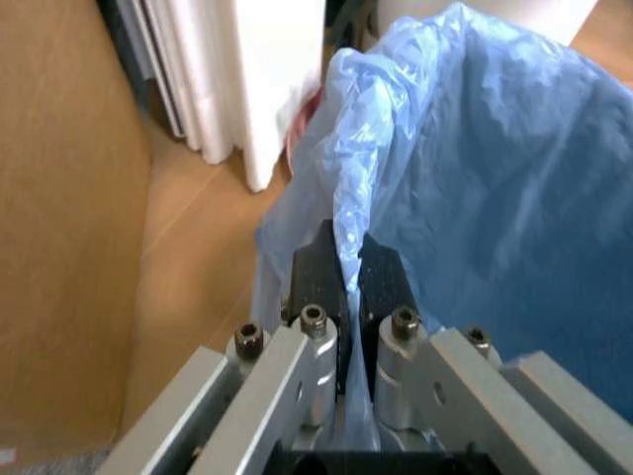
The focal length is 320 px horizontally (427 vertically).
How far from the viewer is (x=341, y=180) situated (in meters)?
0.12

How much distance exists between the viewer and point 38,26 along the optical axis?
0.833ft

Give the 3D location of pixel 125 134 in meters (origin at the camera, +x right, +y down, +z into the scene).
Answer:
(-0.236, -0.100, 0.398)

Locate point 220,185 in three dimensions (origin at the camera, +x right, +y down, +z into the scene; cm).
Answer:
(-14.4, -6.3, 49.0)

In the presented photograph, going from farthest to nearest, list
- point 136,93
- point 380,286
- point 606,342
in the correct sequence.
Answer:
point 136,93
point 606,342
point 380,286

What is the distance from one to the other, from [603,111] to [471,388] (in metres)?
0.17

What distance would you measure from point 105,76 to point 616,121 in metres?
0.44

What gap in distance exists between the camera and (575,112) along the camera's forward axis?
0.17m

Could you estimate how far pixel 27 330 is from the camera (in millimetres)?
235

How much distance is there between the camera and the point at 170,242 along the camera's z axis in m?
0.45

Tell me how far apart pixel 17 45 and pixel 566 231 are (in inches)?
15.29

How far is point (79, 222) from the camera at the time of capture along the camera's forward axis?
0.30m

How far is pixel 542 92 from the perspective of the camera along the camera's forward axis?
16.7cm

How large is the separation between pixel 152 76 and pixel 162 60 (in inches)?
6.13

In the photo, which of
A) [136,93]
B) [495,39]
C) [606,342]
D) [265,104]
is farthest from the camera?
[136,93]

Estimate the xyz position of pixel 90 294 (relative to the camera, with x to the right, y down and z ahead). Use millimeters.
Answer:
(-218, 39, 311)

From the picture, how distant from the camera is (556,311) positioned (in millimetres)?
218

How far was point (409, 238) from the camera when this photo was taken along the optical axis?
222 millimetres

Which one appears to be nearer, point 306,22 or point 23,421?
point 23,421

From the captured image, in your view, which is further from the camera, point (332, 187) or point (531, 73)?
point (531, 73)

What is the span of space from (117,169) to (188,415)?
381 mm

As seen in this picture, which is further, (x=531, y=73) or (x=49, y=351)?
(x=49, y=351)

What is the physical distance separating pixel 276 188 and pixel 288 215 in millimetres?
347
